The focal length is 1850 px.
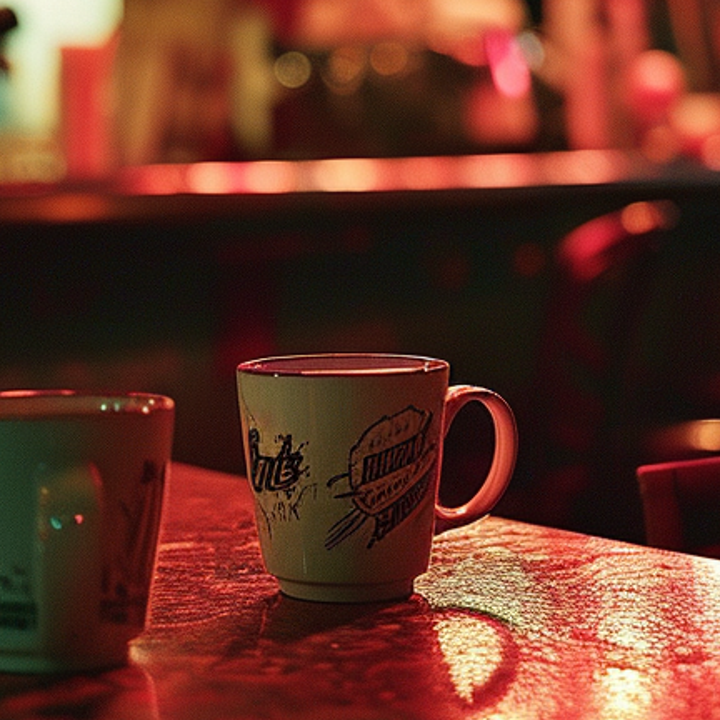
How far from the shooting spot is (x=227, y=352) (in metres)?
2.89

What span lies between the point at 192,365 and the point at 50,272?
0.37 metres

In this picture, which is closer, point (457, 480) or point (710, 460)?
point (710, 460)

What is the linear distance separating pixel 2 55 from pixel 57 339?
110 centimetres

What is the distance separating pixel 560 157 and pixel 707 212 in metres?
0.45

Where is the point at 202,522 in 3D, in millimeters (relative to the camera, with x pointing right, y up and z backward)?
(-89, -91, -1054)

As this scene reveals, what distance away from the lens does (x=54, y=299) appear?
8.20 ft

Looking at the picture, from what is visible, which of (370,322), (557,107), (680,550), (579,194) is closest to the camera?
(680,550)

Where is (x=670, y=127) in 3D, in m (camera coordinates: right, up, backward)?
(1.15, 0.86, -6.81)

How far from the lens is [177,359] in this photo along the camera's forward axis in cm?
275

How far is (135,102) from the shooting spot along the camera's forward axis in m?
6.75

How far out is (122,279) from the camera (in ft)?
8.62

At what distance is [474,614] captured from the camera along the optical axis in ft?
2.77

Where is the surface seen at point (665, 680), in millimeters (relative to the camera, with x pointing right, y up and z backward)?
(119, -125, -735)

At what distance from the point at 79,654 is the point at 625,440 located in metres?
2.84

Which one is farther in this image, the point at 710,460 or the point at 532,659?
the point at 710,460

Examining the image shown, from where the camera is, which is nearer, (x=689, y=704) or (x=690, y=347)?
(x=689, y=704)

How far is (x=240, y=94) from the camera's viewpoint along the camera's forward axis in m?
7.24

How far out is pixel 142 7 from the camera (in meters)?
7.16

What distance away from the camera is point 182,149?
6.52 metres

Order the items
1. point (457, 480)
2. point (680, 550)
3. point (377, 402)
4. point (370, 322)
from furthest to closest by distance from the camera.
point (370, 322) → point (457, 480) → point (680, 550) → point (377, 402)

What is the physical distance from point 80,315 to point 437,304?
116 centimetres

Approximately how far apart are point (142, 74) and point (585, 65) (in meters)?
1.66
